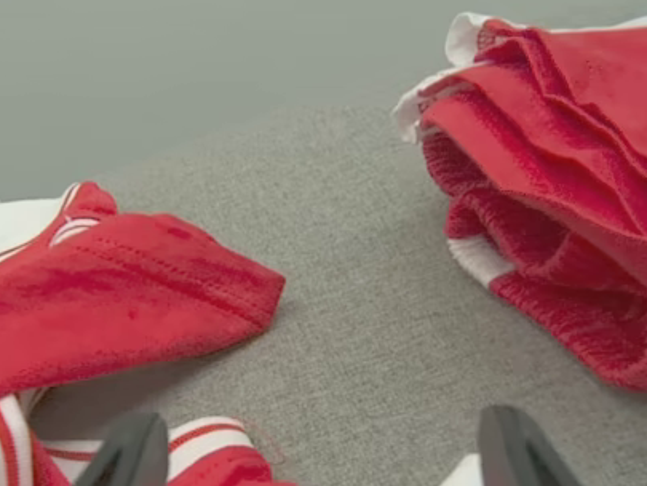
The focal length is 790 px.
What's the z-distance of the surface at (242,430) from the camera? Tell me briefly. 197 millimetres, roughly.
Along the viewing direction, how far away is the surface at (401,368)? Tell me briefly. 217 millimetres.
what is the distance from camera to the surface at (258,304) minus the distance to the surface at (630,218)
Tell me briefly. By about 62 millimetres.
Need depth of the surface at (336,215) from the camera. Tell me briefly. 295 millimetres.
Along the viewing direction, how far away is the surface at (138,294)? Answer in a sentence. The camera is 228 millimetres from the surface at (138,294).
